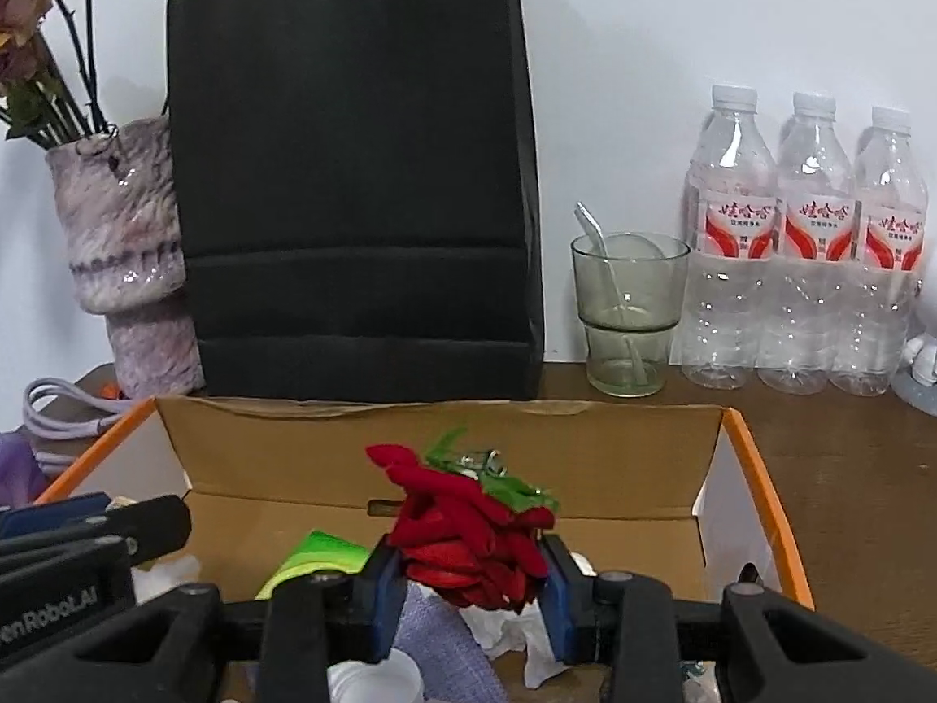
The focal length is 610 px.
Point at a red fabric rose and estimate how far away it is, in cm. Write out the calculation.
Position in the image: (461, 540)
Edges: (426, 584), (471, 476)
Span in pixels = √((471 - 426)² + (584 - 476)²) = 117 px
True span ≈ 2.5 cm
Distance = focal length × true span / span in pixels = 610 × 2.5 / 117 = 13.0 cm
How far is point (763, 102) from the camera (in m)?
0.381
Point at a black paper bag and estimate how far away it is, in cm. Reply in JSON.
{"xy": [353, 140], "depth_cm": 35.3}
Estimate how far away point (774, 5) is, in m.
0.339
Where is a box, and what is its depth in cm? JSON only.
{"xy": [664, 493], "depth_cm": 30.9}
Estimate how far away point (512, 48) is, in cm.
30.0
